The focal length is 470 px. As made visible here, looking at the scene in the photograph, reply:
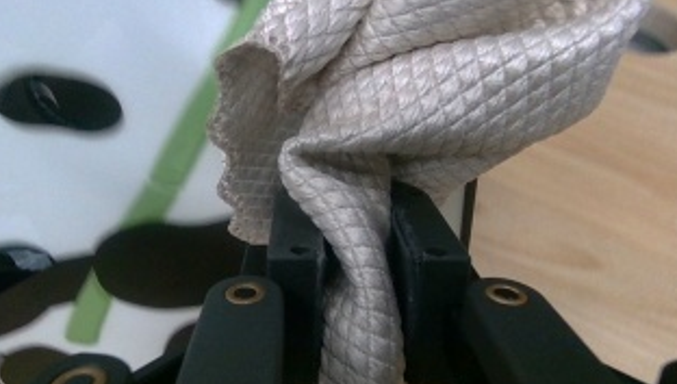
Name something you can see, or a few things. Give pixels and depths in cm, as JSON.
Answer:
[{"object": "beige quilted cloth", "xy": [428, 59], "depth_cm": 8.0}]

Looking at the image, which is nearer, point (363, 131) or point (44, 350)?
point (363, 131)

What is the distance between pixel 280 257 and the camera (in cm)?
7.4

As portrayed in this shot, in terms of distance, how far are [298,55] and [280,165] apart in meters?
0.019

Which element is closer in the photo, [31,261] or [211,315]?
[211,315]

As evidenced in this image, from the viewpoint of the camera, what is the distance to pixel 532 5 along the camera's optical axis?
7.9 centimetres

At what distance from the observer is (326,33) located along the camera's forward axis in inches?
3.09

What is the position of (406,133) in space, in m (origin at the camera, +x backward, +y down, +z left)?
(-0.081, -0.010, -0.011)

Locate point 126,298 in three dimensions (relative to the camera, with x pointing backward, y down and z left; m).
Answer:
(-0.117, 0.027, 0.055)

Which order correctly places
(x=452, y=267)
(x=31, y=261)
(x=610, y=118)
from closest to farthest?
(x=452, y=267) < (x=31, y=261) < (x=610, y=118)

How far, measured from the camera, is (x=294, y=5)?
7.5 cm

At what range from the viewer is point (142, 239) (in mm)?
109

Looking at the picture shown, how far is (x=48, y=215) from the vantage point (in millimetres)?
98

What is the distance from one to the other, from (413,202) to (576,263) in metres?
0.136

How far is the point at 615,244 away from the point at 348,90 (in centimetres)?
17.0

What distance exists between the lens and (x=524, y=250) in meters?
0.202

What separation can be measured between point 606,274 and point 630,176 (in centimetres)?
5.5

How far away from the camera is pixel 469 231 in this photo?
20.6 cm
